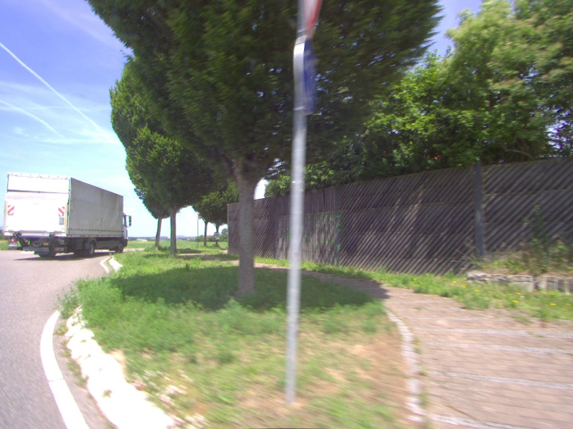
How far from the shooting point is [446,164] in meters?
9.95

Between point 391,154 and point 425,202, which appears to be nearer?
point 425,202

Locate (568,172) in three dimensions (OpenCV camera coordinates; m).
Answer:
(6.43, -0.93, 8.07)

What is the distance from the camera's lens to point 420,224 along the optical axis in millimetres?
10380

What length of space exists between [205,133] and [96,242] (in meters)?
16.0

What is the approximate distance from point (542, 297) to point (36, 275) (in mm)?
13198

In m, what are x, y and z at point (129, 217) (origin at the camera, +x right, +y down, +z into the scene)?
(-10.58, 0.17, 23.63)

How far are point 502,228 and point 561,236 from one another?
1.15 metres

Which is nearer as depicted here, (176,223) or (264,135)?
(264,135)

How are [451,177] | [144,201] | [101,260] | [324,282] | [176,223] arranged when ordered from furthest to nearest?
[144,201]
[101,260]
[176,223]
[451,177]
[324,282]

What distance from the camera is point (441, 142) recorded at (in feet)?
32.6

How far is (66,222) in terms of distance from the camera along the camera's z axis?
15220mm

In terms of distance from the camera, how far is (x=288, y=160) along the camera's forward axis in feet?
20.2

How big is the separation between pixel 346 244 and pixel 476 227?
454 centimetres

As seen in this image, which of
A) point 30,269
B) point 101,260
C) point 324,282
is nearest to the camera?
point 324,282

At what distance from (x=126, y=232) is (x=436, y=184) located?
67.8 ft

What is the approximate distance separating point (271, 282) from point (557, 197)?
689 cm

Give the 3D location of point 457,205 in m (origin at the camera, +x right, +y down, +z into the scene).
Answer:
(4.64, -0.23, 9.59)

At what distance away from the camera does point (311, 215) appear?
560 inches

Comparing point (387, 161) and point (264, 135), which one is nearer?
point (264, 135)

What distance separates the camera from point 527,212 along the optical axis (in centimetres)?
847

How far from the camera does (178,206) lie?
14.3 meters

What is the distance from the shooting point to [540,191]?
8366 millimetres
